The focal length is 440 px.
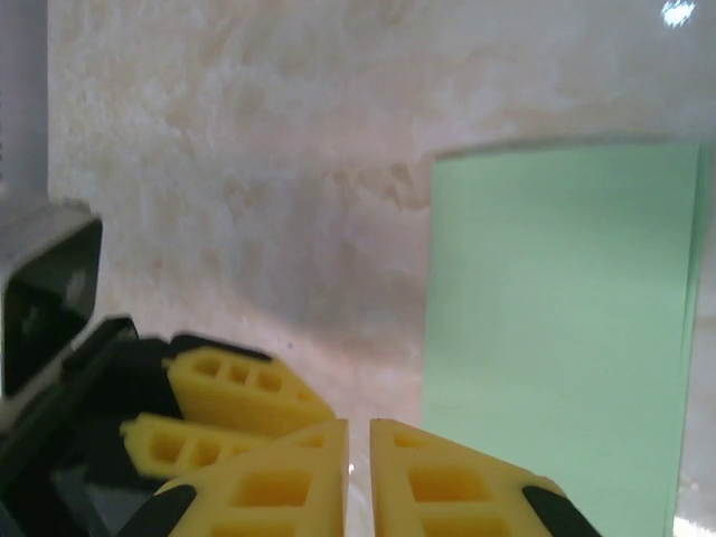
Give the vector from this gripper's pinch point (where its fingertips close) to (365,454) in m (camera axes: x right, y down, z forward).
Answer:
(0.003, 0.058, 0.133)

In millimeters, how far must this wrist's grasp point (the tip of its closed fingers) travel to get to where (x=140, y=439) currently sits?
69

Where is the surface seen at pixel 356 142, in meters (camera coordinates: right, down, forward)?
(-0.001, -0.065, 0.218)

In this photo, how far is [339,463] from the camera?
0.232 ft

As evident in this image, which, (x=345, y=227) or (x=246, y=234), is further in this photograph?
(x=246, y=234)

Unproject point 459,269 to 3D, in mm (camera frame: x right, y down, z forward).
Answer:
(43, -2, 187)

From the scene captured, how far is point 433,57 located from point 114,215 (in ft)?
1.09

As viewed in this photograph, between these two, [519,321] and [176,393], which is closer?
[176,393]

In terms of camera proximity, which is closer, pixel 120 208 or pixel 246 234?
pixel 246 234

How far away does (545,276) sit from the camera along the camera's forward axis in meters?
0.17

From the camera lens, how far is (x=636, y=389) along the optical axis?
14.8 cm

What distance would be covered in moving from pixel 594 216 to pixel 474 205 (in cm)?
4.5

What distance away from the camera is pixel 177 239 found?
33.1 cm

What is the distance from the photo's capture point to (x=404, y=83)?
198 millimetres

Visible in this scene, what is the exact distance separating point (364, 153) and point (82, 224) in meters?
0.14

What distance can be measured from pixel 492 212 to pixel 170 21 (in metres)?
0.29

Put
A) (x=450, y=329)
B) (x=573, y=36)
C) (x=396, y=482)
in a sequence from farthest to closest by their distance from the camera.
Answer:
(x=450, y=329) → (x=573, y=36) → (x=396, y=482)

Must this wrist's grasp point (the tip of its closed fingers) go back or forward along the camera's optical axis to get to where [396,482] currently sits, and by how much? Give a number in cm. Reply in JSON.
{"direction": "back", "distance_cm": 2.9}

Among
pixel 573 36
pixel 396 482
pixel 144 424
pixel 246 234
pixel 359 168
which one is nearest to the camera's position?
pixel 396 482

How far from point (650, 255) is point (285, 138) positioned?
187 mm

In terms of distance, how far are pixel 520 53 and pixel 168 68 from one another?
268 mm

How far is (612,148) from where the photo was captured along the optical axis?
0.15 metres

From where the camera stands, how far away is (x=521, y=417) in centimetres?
17.4

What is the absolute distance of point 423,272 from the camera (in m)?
0.20

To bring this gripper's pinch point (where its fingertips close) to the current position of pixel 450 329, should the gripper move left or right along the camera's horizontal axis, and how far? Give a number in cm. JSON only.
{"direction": "right", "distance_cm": 3.9}

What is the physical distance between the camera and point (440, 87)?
0.615ft

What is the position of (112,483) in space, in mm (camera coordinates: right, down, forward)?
(-61, 53, 108)
